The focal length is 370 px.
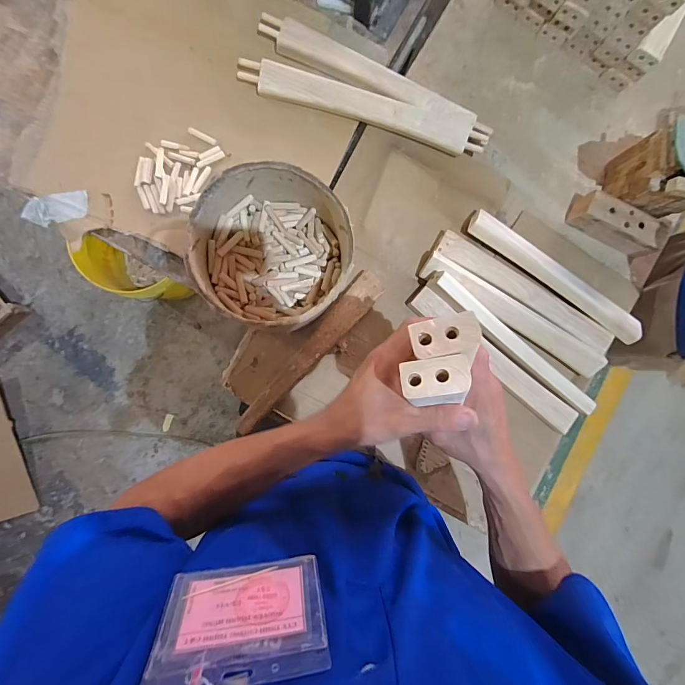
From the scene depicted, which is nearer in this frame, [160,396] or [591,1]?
[591,1]

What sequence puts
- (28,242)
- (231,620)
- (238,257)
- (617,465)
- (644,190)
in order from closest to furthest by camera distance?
(231,620) → (238,257) → (644,190) → (28,242) → (617,465)

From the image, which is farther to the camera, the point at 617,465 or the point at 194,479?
the point at 617,465

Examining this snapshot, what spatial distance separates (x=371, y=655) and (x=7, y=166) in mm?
837

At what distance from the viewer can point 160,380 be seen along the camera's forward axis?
4.502 ft

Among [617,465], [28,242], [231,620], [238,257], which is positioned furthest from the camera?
[617,465]

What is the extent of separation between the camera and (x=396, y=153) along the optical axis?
2.222 ft

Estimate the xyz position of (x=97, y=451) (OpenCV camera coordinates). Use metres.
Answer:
(-0.884, 0.392, 1.350)

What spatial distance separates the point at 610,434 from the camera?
142.7cm

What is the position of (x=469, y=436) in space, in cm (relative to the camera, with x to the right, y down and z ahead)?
(12.5, 9.2, 36.6)

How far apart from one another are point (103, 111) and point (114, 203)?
148mm

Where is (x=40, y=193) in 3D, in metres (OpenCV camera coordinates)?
(-0.494, -0.243, 0.613)

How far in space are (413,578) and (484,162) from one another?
0.687 m

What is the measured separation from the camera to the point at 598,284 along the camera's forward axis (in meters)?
0.703

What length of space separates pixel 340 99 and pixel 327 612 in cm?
69.9

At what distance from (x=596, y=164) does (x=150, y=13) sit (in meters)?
0.834

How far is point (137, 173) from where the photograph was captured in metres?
0.622

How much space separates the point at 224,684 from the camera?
0.658ft

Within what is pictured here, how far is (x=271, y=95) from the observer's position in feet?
2.098

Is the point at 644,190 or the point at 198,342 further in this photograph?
the point at 198,342

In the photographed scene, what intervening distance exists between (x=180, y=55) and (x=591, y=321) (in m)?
0.849

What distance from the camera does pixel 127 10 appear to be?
624 mm

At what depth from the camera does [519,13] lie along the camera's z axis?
0.677 metres
